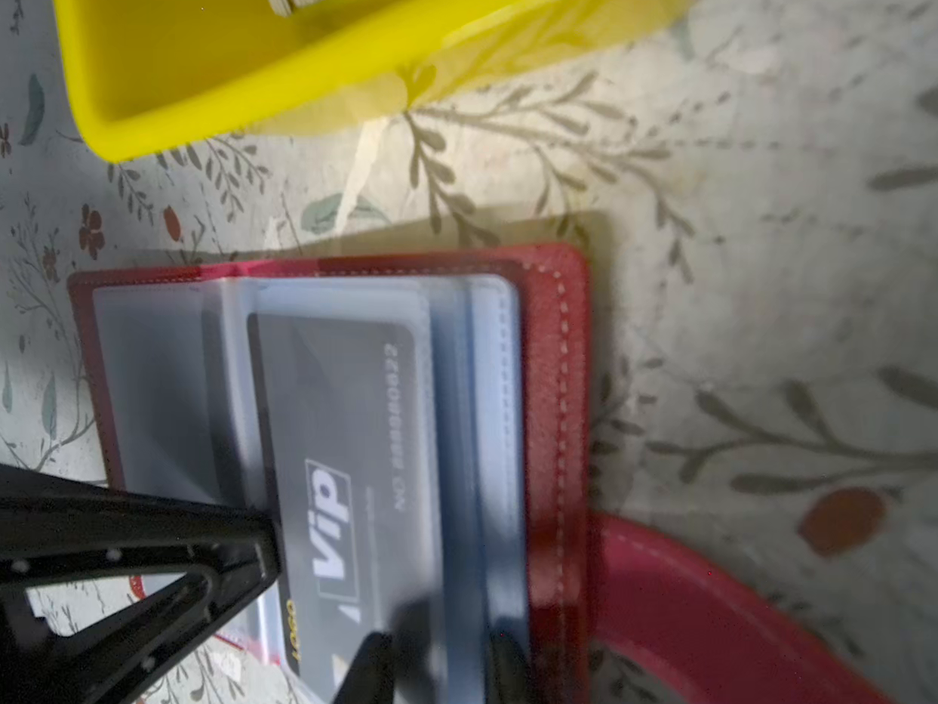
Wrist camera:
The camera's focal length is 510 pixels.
- is the yellow tray at pixel (135, 55) on the left or right of the robot's hand in this shot? Answer in JSON.
- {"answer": "left"}
- As pictured, is the Vip credit card at pixel (341, 373) to the right or the left of the gripper fingers? Answer in JSON.
- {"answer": "left"}
- In image coordinates, must the red card holder at pixel (548, 273) move up or down to reach the yellow tray at pixel (135, 55)? Answer in JSON.
- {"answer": "up"}
- To bring the yellow tray at pixel (135, 55) to the red card holder at pixel (548, 273), should the robot move it toward the left or the right side of the image? Answer in JSON.
- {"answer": "right"}
